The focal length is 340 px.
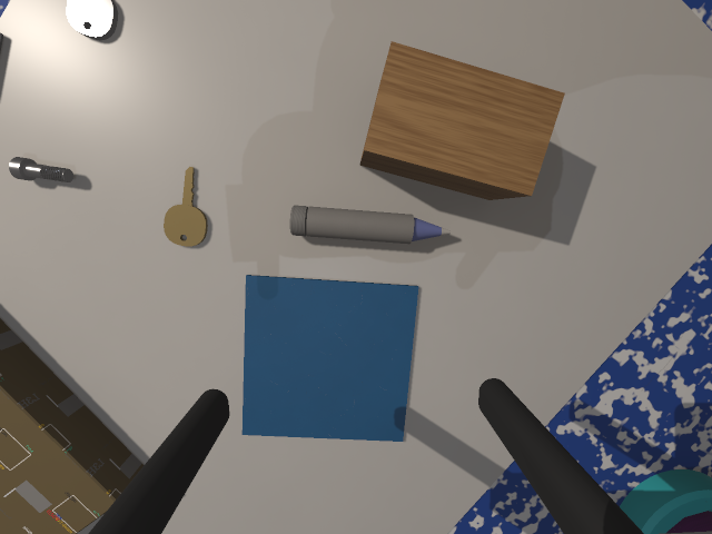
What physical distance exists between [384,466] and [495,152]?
0.214 m

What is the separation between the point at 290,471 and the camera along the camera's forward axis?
23.4 centimetres

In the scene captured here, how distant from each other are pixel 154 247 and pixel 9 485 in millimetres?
160

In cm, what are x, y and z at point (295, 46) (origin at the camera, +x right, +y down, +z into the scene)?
(-3.5, -12.7, 19.3)

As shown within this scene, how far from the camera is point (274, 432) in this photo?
0.227 metres

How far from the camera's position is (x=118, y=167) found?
0.655 ft

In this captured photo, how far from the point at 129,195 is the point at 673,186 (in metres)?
0.338

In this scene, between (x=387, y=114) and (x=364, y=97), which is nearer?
(x=387, y=114)

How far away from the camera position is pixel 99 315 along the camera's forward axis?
21.3 centimetres

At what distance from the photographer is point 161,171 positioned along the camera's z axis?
20.1 cm

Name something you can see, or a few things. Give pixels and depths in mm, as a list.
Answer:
- marker [361,225]: 192 mm
- bolt [37,170]: 189 mm
- key [186,217]: 203 mm
- tile [327,358]: 220 mm
- block [458,126]: 157 mm

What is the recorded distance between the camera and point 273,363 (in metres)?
0.219

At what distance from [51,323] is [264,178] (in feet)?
0.536

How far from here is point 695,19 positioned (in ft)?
0.651

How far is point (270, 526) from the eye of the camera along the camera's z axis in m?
0.240

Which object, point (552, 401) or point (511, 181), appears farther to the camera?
point (552, 401)

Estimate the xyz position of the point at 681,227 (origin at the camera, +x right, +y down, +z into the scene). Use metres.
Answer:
(0.210, -0.026, 0.217)

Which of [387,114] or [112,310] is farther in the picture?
[112,310]
